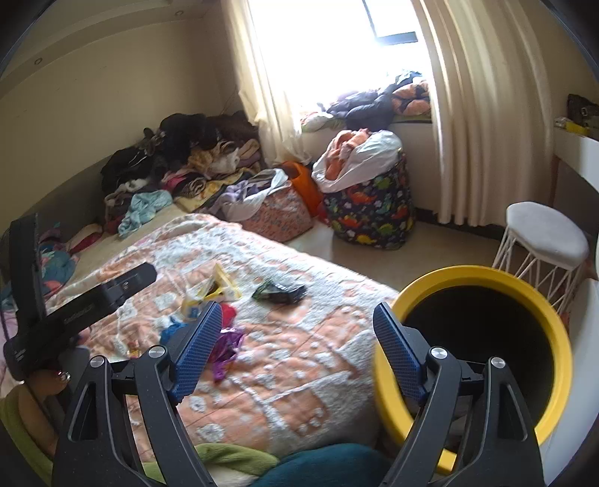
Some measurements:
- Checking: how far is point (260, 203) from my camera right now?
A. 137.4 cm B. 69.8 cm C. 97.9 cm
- A
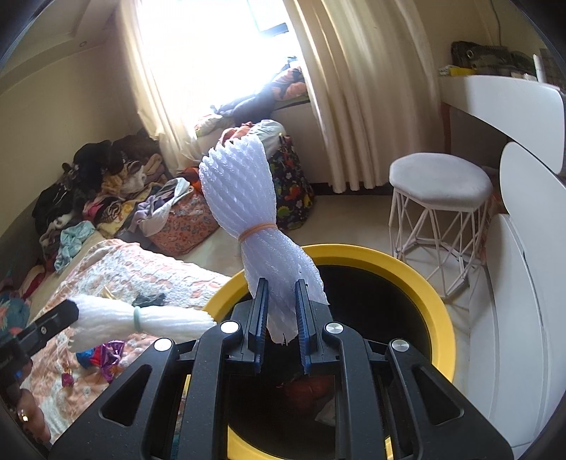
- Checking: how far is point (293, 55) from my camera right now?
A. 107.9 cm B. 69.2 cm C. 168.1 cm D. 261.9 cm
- A
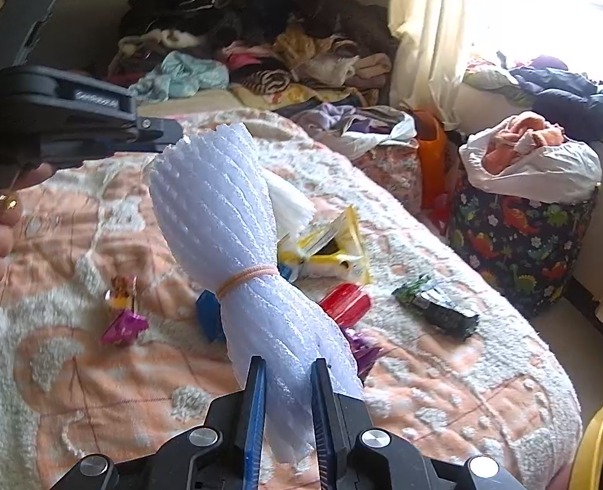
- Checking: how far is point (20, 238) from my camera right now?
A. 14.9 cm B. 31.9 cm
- B
